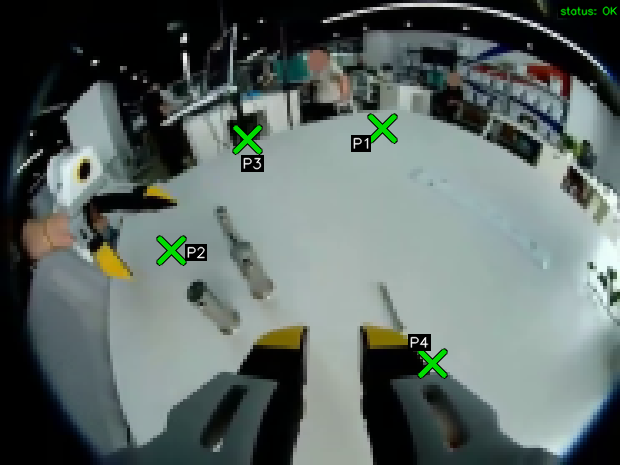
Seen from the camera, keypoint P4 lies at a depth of 5.2 in.
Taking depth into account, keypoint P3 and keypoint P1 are 22.5 in apart.
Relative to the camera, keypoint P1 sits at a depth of 21.8 in.
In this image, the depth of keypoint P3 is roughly 31.2 in.
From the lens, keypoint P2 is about 9.8 in away.
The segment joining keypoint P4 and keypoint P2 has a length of 13.9 in.
